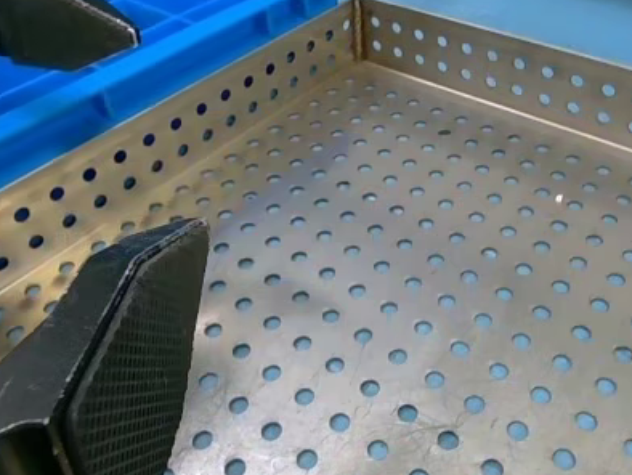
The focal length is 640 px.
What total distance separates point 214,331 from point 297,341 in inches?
1.25

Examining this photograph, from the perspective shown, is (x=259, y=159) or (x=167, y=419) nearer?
(x=167, y=419)

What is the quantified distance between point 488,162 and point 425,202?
39 mm

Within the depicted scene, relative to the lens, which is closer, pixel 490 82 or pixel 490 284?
pixel 490 284

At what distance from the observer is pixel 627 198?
0.830 feet

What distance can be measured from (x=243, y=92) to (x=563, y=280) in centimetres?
17.3

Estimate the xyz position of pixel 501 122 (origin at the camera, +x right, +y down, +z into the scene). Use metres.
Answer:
(0.091, -0.057, 0.301)

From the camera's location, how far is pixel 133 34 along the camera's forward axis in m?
0.18

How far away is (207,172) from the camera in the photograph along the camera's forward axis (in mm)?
302

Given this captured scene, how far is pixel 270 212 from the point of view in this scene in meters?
0.28

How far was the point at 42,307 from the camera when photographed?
0.827 feet

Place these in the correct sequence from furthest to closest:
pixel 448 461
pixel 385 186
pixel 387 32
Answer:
pixel 387 32 → pixel 385 186 → pixel 448 461

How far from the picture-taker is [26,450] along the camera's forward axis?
0.06 m

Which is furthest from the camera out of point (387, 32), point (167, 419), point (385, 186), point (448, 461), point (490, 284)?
point (387, 32)

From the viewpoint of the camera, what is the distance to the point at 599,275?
8.96 inches

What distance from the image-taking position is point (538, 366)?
0.672 feet

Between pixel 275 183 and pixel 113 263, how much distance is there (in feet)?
0.69

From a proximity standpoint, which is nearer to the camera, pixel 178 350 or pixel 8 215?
pixel 178 350

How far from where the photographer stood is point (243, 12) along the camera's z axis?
295mm

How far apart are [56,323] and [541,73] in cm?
26.9

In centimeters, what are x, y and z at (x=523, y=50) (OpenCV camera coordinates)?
(9.9, -8.9, 28.7)

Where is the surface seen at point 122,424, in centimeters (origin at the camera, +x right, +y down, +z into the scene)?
(-2.1, 2.0, 7.1)

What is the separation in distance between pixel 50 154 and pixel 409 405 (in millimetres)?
169
